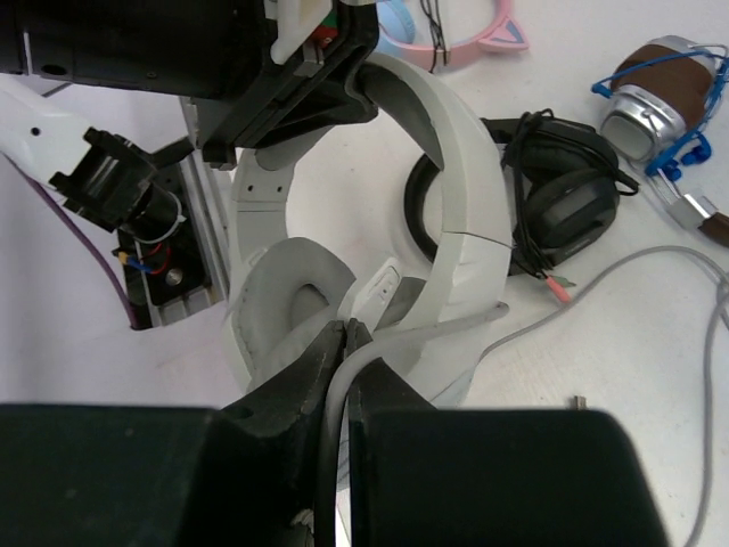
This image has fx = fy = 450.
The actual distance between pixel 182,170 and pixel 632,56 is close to 0.488 meters.
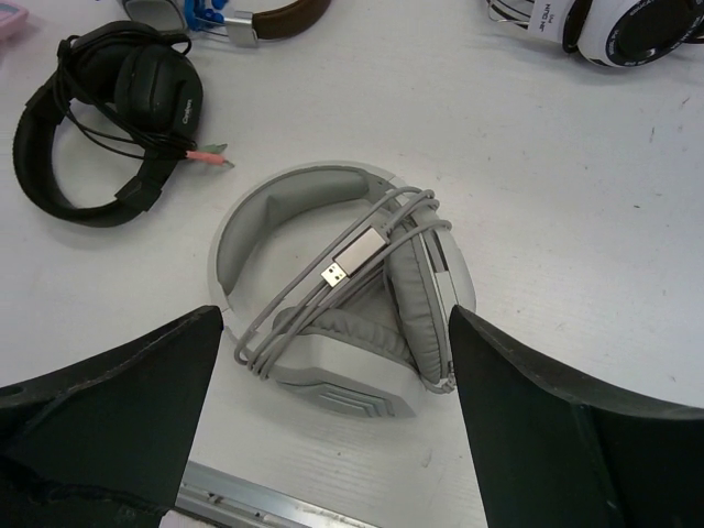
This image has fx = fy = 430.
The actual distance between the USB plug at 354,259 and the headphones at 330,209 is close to 0.122 meters.
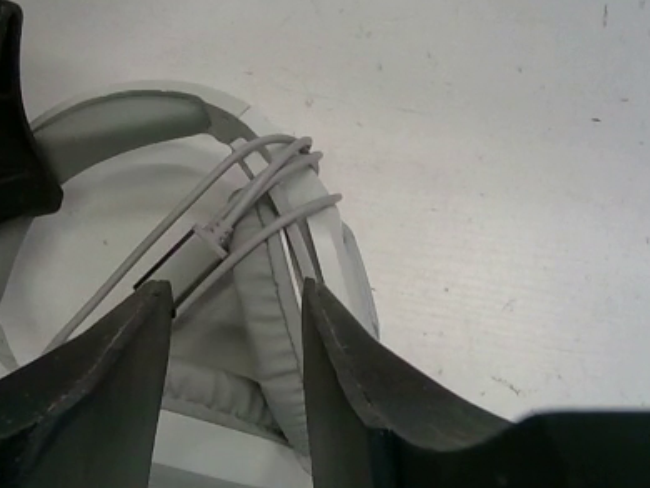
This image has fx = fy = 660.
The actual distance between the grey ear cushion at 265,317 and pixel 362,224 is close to 0.137 meters.
